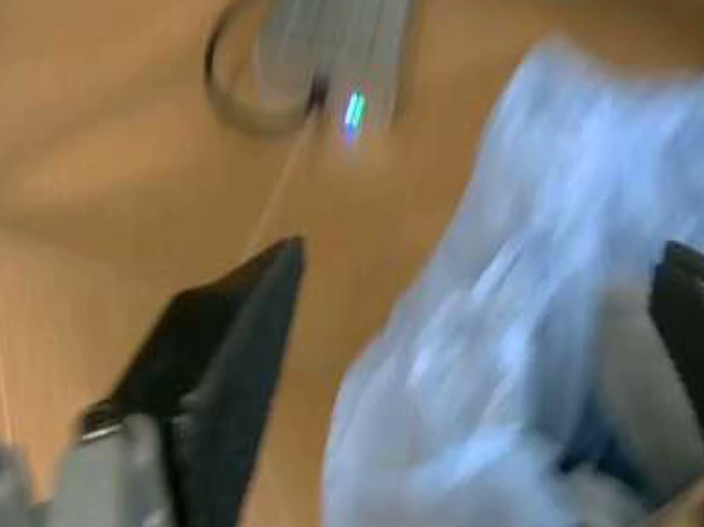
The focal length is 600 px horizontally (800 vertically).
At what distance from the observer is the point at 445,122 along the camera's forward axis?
59.2 cm

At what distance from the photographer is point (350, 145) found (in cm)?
57.2

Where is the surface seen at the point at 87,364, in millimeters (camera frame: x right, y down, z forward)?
(-188, 55, 454)

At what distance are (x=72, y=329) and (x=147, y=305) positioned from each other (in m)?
0.05

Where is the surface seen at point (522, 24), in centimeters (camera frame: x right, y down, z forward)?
(20.5, -21.3, 68.6)

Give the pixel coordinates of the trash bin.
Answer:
[583,381]

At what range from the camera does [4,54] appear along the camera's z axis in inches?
24.69

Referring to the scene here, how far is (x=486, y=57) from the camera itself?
649 millimetres

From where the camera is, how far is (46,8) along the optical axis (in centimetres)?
66.6

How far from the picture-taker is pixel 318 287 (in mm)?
490

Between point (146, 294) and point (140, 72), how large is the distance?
0.21 metres

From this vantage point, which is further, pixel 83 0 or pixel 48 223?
pixel 83 0

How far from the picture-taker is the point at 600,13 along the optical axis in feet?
2.31

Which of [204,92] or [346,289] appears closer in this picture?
[346,289]

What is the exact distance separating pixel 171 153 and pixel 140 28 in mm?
155

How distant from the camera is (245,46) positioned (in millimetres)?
638

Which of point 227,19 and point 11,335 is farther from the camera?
point 227,19

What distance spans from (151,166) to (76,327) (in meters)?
0.13
